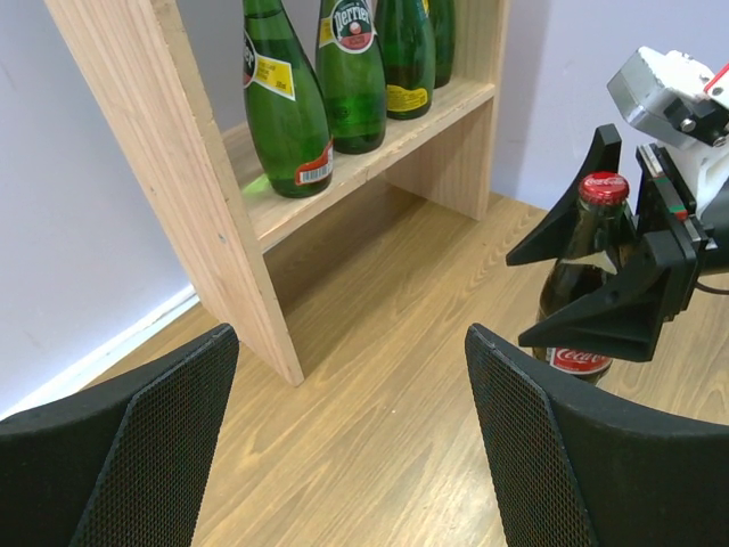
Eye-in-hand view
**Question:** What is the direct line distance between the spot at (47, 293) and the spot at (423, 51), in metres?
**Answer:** 0.502 meters

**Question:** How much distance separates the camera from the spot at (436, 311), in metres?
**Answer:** 0.580 meters

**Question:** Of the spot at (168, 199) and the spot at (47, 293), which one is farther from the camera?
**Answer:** the spot at (47, 293)

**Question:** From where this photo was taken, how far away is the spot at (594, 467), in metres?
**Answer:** 0.066 meters

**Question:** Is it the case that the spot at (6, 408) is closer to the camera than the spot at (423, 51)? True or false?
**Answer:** false

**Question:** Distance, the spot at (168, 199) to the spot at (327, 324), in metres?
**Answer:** 0.246 meters

